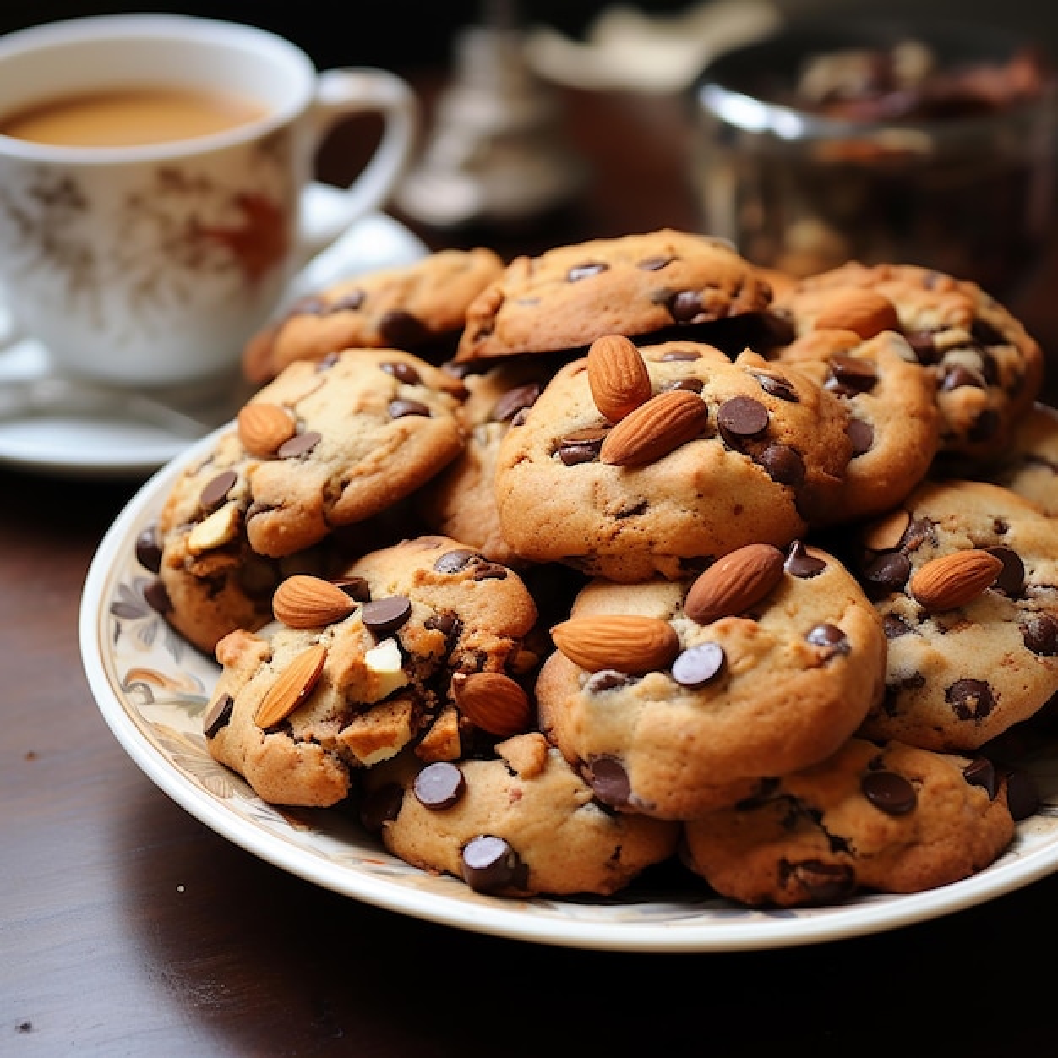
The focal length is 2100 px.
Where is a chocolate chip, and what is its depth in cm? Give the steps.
Position in the image: (492, 866)
Edge pixels: (463, 850), (524, 881)
Size in the image = √((524 − 463)² + (881 − 850)²) = 68 px
True size ≈ 1.1 cm
Depth = focal length × true size / size in the image = 2100 × 1.1 / 68 = 34.0 cm
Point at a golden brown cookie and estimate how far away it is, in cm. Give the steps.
Position in the image: (856, 827)
Edge pixels: (683, 857), (1004, 800)
Size in the image = √((1004 − 683)² + (857 − 800)²) = 326 px
True size ≈ 5.4 cm
Depth = focal length × true size / size in the image = 2100 × 5.4 / 326 = 34.8 cm
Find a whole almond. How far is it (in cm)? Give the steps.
Position in the image: (617, 643)
Edge pixels: (551, 638), (678, 646)
Size in the image = √((678 − 551)² + (646 − 638)²) = 127 px
True size ≈ 2.1 cm
Depth = focal length × true size / size in the image = 2100 × 2.1 / 127 = 34.7 cm
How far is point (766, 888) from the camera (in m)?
0.34
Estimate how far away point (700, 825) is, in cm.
34.8
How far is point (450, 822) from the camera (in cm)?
35.6
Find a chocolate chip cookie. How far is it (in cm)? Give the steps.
Position in the image: (712, 678)
Edge pixels: (546, 732), (881, 624)
Size in the image = √((881 − 546)² + (732 − 624)²) = 352 px
True size ≈ 5.8 cm
Depth = focal length × true size / size in the image = 2100 × 5.8 / 352 = 34.6 cm
